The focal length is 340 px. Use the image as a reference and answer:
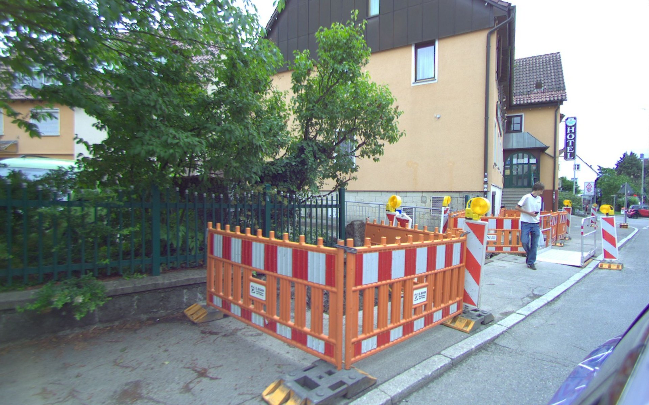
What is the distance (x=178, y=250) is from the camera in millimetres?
4843

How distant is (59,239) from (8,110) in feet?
10.3

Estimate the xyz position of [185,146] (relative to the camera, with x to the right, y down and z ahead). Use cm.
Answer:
(-147, -55, 366)

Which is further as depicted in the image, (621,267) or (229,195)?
(621,267)

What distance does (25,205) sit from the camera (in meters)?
3.25

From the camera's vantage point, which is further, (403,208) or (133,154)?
(403,208)

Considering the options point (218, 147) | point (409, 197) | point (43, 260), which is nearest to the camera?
point (43, 260)

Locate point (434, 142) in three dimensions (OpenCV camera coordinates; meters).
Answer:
(3.96, -1.88, 11.63)

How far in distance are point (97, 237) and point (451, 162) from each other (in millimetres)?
10452

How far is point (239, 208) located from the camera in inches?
190

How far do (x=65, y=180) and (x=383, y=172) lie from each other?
9.93 m

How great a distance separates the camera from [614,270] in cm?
760

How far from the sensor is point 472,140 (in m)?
11.0

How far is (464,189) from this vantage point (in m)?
11.2

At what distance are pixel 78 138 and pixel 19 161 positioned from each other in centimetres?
197

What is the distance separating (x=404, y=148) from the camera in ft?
40.0

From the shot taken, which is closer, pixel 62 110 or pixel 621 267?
pixel 621 267

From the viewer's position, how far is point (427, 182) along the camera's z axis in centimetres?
1179

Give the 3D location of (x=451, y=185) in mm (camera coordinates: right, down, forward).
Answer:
(4451, -426, 11394)

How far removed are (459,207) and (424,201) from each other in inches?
46.1

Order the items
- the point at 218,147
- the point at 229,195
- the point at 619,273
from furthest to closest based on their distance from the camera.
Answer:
the point at 619,273
the point at 229,195
the point at 218,147

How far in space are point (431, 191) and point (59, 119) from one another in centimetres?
1036

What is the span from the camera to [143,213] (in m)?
4.79
